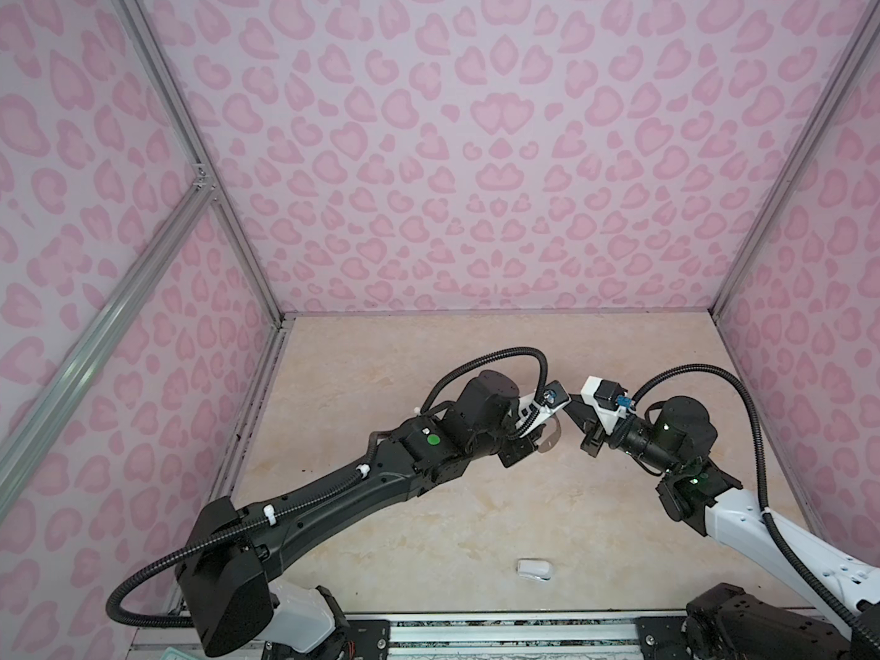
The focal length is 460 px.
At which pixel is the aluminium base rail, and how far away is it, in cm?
(761, 649), 58.1 cm
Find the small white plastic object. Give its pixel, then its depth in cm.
(530, 568), 81.0 cm
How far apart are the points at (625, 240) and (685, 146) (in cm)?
23.3
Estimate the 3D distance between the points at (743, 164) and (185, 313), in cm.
116.2
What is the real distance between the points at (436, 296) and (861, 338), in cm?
89.4
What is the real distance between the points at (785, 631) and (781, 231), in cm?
81.9
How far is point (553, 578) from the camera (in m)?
0.811
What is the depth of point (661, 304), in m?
1.252
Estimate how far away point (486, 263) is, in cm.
114.6
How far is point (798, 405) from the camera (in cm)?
98.5
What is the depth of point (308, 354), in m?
1.161
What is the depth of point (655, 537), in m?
0.857
